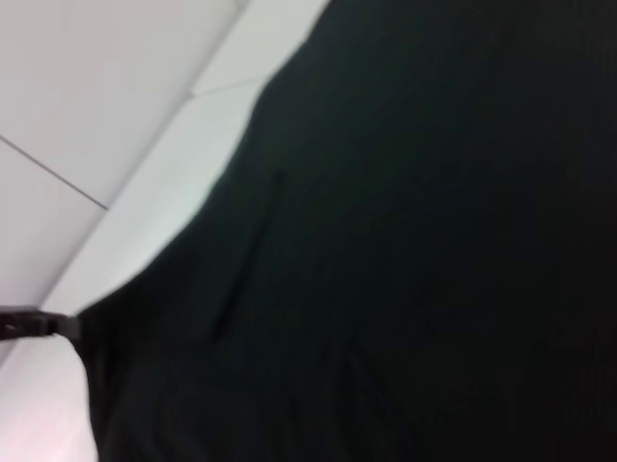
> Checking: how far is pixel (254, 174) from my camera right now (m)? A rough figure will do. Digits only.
0.57
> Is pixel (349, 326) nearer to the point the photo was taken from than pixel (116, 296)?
Yes
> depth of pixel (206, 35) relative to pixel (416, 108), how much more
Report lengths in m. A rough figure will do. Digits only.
0.47
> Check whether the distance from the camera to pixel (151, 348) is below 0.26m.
No
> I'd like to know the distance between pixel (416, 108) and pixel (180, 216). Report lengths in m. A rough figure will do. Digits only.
0.31
